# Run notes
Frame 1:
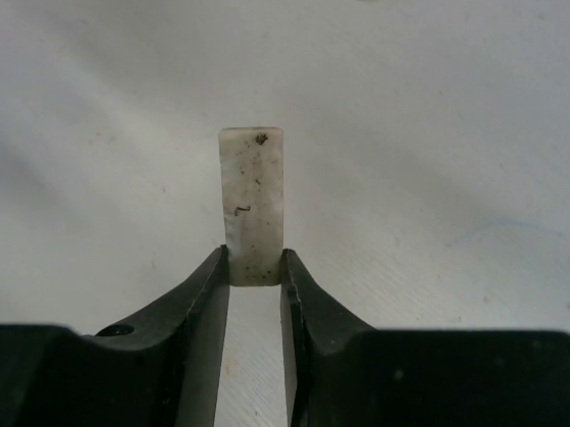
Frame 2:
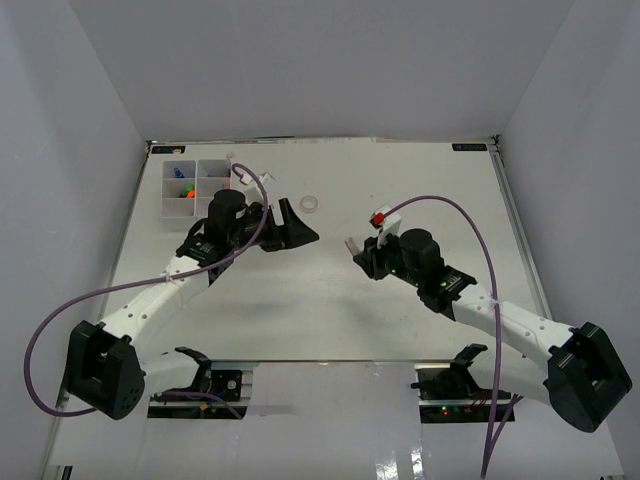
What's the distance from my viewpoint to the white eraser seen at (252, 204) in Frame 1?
About 13.3 cm.

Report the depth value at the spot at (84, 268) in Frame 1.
About 29.0 cm.

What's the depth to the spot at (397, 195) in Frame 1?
About 27.7 cm.

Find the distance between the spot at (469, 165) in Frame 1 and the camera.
About 27.7 cm.

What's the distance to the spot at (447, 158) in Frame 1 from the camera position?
About 28.0 cm.

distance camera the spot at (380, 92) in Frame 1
About 29.9 cm.

